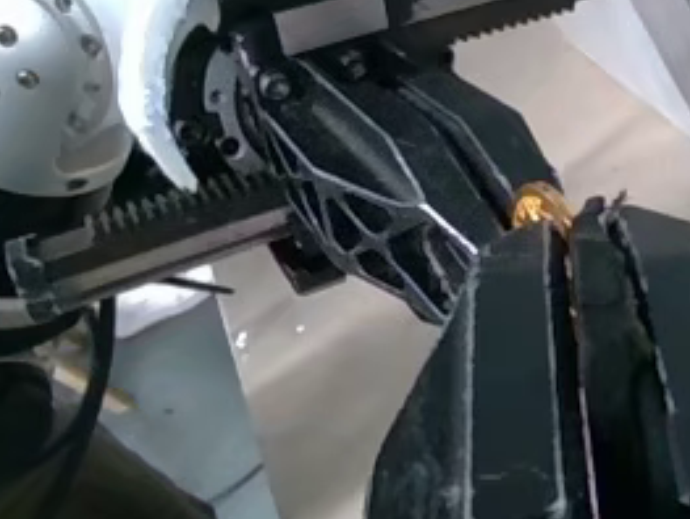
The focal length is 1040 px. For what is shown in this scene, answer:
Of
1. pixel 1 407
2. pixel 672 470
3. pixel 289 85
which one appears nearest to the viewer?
pixel 672 470

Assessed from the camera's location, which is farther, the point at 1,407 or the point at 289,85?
the point at 1,407

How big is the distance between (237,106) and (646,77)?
0.210 metres

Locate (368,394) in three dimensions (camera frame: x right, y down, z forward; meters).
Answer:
(0.009, 0.047, 0.366)

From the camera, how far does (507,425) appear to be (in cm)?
6.6

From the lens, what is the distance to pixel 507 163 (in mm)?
137

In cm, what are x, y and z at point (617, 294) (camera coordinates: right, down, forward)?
(2.1, 0.3, 7.8)

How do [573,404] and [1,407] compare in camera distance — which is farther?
[1,407]

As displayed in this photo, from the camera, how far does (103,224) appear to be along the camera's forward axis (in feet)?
0.592

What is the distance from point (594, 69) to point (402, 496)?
0.375 m

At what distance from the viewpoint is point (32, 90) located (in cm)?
27.2

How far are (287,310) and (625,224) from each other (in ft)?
1.124

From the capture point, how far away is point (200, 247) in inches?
7.19

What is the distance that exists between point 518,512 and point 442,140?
89mm

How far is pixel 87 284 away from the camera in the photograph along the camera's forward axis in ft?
0.586

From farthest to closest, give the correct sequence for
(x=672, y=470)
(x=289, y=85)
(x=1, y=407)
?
(x=1, y=407) > (x=289, y=85) > (x=672, y=470)

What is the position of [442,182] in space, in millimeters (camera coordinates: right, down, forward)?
(13, -10, 136)

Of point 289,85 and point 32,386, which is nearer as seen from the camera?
point 289,85

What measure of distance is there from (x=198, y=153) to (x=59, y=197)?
126mm

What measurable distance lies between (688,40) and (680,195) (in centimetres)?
6.1

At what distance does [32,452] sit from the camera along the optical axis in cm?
36.4

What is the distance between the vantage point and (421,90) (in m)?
0.158

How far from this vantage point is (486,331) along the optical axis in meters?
0.074
